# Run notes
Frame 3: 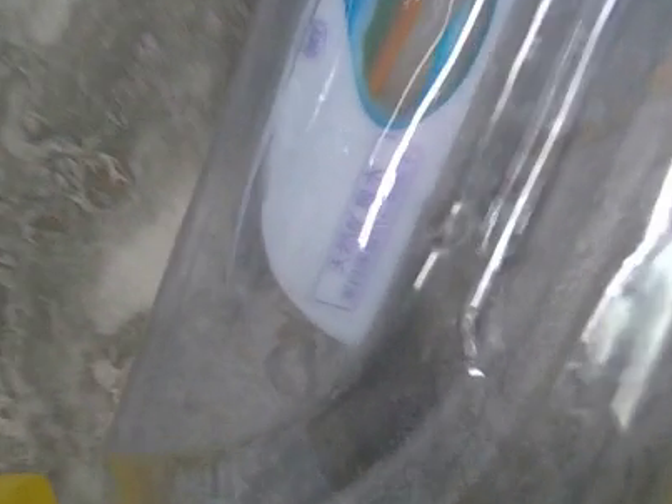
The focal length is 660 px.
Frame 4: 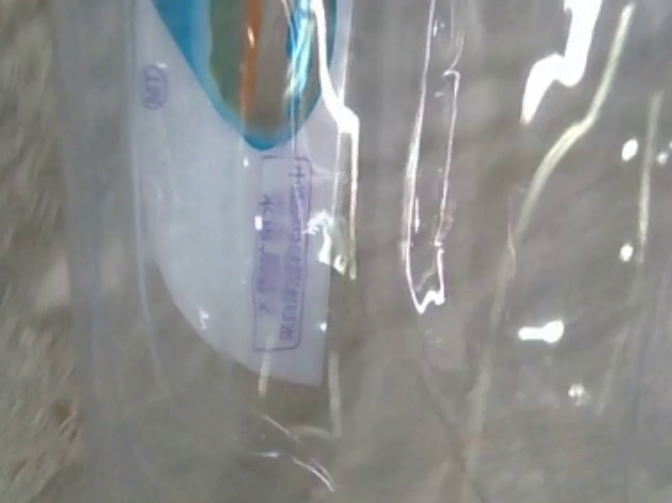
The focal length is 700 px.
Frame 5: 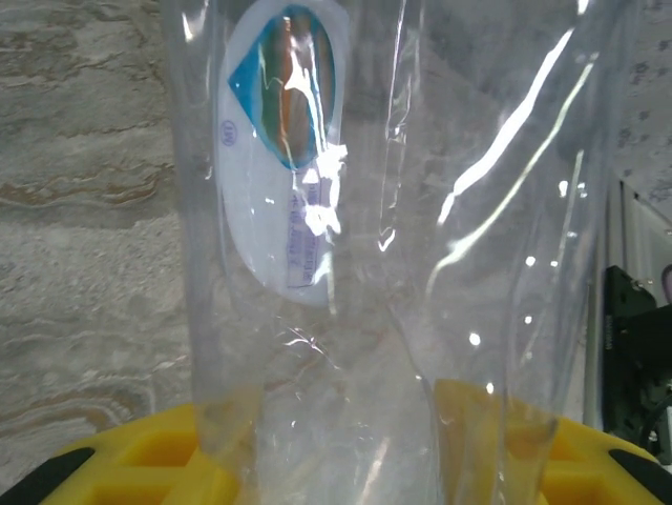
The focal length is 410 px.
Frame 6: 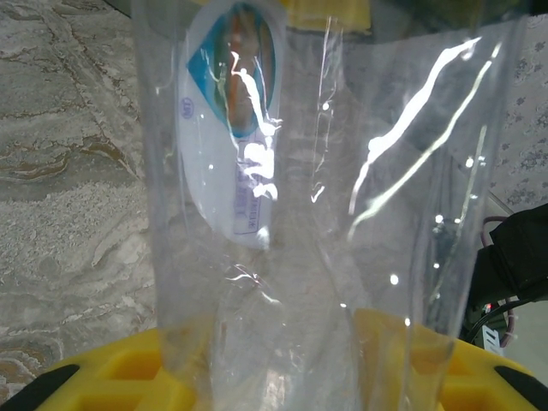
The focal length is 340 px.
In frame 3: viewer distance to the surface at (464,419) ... 0.095 m
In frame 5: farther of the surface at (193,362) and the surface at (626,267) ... the surface at (626,267)
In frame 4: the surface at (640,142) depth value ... 0.157 m
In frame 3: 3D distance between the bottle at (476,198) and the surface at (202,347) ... 0.046 m
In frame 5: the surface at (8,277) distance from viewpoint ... 0.197 m
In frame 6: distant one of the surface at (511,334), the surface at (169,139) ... the surface at (511,334)
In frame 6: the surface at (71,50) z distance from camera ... 0.295 m
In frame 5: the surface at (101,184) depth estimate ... 0.240 m
